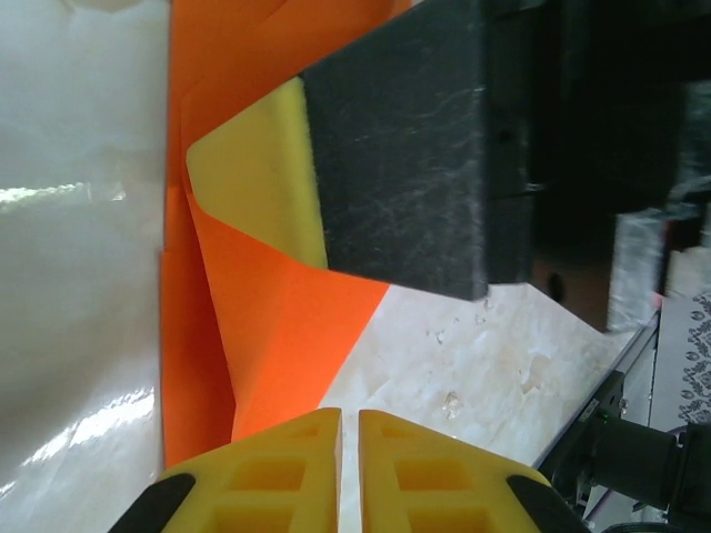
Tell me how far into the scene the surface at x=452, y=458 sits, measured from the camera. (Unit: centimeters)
Approximately 7.0 cm.
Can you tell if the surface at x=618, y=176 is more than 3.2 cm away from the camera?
yes
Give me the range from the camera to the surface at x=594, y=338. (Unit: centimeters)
Looks like 39.3 cm.
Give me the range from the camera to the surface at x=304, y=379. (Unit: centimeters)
Approximately 14.8 cm.
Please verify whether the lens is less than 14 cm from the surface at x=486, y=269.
yes
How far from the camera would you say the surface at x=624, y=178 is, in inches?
2.6 in.
